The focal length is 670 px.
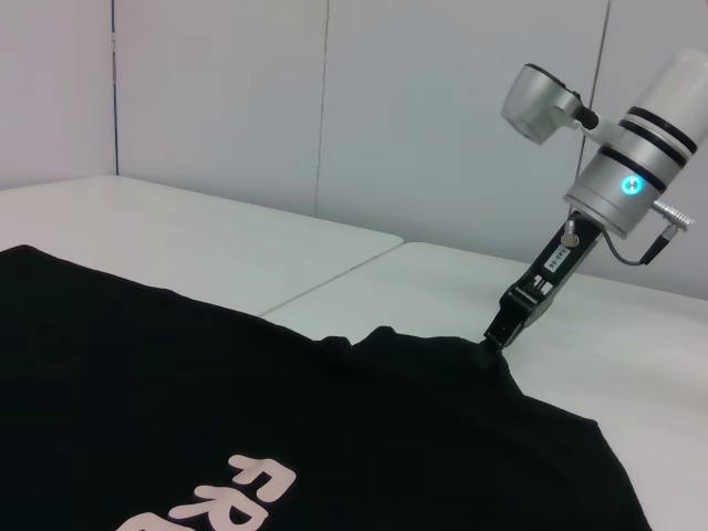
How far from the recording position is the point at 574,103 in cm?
48.3

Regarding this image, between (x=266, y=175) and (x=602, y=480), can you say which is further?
(x=266, y=175)

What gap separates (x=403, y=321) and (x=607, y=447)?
244mm

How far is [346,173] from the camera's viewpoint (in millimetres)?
976

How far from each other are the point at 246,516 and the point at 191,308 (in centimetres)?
29.1

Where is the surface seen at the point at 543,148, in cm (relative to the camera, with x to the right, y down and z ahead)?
(25.0, -15.3, 85.8)

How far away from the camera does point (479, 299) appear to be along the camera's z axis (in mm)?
742

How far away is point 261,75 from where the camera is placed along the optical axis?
0.99 meters

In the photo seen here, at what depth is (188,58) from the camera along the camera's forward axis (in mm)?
1029

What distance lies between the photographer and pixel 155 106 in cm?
107.4

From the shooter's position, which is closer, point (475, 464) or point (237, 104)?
point (475, 464)

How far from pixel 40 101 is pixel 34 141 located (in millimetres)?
59

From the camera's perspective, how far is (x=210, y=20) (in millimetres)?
999

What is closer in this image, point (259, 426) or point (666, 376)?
point (259, 426)

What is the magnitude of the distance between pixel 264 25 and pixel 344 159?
0.22 m

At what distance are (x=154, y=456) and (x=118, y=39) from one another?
33.20 inches

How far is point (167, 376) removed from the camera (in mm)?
504

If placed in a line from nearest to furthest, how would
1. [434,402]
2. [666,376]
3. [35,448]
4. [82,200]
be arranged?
[35,448] → [434,402] → [666,376] → [82,200]

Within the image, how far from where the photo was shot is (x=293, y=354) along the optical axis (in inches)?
21.67

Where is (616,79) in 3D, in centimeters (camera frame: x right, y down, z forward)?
(32.0, -22.5, 80.5)

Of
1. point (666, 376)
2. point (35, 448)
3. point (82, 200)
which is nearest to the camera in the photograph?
point (35, 448)

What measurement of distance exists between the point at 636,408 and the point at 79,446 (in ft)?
1.34

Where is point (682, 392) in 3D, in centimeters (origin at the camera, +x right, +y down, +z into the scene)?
(28.0, 10.3, 56.7)
